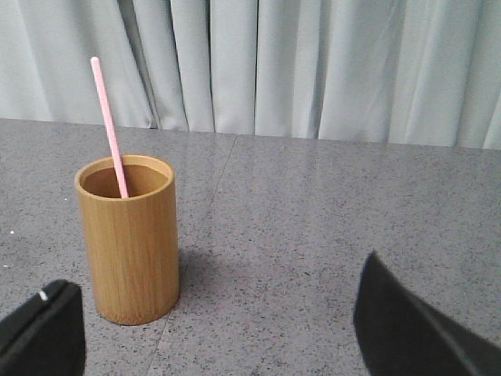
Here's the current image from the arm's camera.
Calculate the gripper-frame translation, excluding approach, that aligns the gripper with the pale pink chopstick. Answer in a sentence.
It needs 10.3 cm left and 3.6 cm up.
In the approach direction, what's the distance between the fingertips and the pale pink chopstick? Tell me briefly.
Roughly 30.5 cm ahead of the tips.
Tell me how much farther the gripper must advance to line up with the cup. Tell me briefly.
Something like 21.7 cm.
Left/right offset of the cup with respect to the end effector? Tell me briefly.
Looks like 6.5 cm left.
